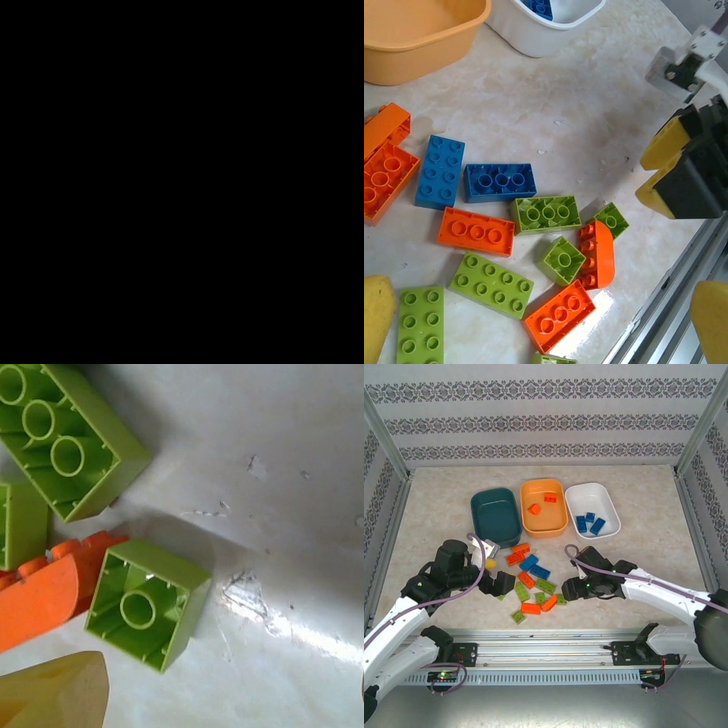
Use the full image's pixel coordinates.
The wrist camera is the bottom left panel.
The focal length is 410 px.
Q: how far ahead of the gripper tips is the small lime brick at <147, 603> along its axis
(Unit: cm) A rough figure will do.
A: 4 centimetres
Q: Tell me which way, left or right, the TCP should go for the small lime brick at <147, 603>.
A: left
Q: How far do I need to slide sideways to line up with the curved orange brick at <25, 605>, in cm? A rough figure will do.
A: left by 7 centimetres
